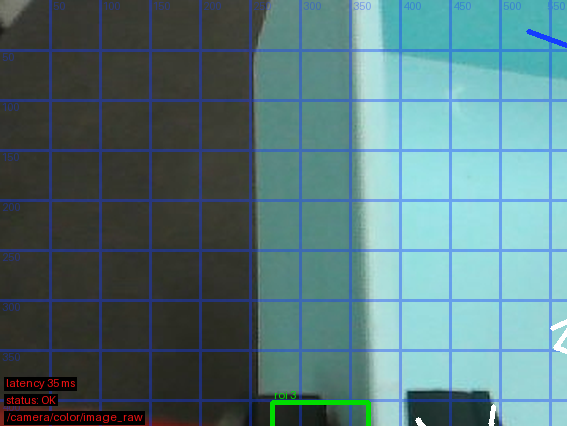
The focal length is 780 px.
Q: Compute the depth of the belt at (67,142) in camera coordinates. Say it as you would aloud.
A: Seven hundred forty-one millimetres
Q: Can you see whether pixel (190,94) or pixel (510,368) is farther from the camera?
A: Pixel (190,94)
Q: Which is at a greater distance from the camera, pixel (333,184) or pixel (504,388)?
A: Pixel (504,388)
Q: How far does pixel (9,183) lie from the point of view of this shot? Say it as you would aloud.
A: Six hundred eighty-nine millimetres
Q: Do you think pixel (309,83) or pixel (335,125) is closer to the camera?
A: Pixel (335,125)
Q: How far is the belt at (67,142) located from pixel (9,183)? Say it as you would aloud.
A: Seventy-four millimetres
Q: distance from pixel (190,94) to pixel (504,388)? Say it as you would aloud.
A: Six hundred fifty-two millimetres
